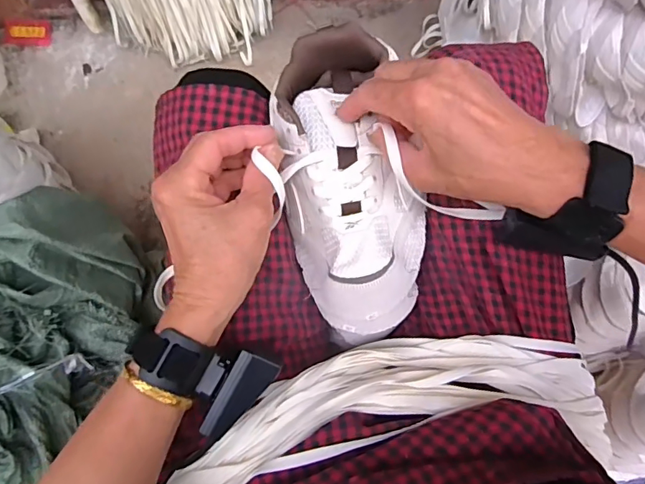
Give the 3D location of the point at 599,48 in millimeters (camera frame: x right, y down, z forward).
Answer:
(370, -256, 648)

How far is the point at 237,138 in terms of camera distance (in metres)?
0.334

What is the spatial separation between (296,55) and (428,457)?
0.309m

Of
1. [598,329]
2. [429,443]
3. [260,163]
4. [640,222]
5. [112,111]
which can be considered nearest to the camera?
[640,222]

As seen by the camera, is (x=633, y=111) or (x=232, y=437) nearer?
(x=232, y=437)

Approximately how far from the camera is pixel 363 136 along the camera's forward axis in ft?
1.198

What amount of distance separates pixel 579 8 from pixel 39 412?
864mm

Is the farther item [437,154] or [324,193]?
[324,193]

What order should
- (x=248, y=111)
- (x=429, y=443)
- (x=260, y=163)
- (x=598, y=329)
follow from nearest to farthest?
(x=429, y=443), (x=260, y=163), (x=248, y=111), (x=598, y=329)

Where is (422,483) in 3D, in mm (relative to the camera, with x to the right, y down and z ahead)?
(59, 141, 271)

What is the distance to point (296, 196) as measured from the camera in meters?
0.386

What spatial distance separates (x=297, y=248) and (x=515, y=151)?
19.2 centimetres

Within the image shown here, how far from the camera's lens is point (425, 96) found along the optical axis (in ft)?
0.948

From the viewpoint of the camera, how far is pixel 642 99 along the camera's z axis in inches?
27.55

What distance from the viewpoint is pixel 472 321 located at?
0.383 metres

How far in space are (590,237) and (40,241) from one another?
0.576m

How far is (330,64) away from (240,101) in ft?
0.256

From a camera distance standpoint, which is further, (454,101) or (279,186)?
(279,186)

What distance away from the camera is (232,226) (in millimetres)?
313

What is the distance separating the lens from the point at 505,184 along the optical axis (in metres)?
0.290

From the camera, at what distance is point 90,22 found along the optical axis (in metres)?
0.959

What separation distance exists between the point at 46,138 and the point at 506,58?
86.0 cm

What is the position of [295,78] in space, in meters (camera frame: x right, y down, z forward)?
(-0.021, -0.130, 0.397)
